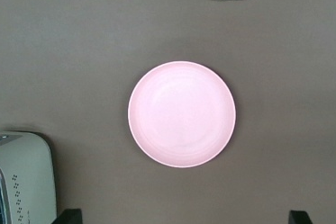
[INFO] the pale pink plate at [182, 114] breadth (inches): 7.9
